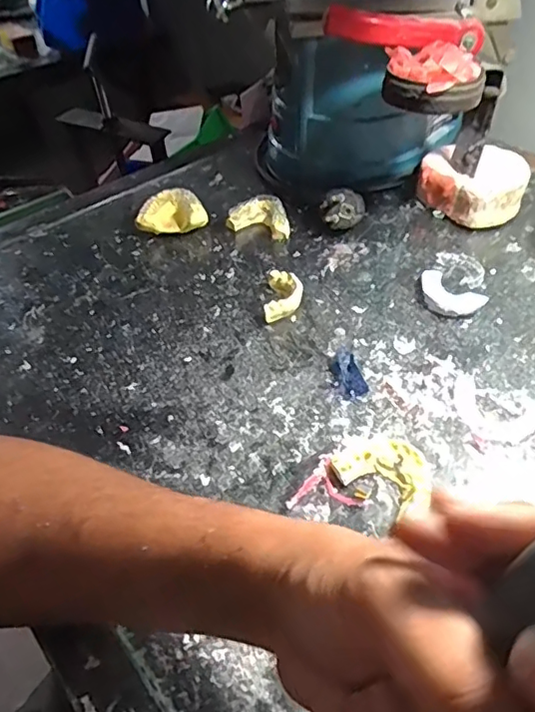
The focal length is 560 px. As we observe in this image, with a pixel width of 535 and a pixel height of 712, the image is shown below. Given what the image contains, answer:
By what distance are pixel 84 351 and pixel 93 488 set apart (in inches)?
8.18

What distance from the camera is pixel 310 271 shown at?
485mm

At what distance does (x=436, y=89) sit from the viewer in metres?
0.406

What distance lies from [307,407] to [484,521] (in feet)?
0.780

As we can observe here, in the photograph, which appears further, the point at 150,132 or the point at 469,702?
the point at 150,132

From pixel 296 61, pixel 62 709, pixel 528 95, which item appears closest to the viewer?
pixel 62 709

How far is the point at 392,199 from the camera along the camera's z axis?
561mm

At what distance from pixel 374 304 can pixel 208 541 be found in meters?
0.282

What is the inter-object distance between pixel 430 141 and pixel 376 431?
0.340 m

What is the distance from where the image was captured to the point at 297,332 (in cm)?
43.7

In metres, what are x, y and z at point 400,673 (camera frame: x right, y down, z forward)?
(0.033, 0.079, 0.140)

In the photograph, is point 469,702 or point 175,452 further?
point 175,452

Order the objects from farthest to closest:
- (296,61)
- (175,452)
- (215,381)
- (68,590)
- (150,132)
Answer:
(150,132) → (296,61) → (215,381) → (175,452) → (68,590)

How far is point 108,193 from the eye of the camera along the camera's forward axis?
23.60 inches

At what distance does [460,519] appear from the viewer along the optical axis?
0.150 meters

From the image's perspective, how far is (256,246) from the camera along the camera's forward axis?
1.710ft

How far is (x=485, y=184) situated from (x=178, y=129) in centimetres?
49.3

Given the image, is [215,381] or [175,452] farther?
[215,381]

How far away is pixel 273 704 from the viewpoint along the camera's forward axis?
26.3 cm

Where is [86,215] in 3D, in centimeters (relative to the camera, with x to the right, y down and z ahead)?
(-18.7, -14.4, 57.9)

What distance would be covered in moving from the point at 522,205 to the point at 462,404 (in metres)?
0.262

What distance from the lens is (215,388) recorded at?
1.311ft

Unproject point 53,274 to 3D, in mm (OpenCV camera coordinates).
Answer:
(-190, -72, 499)
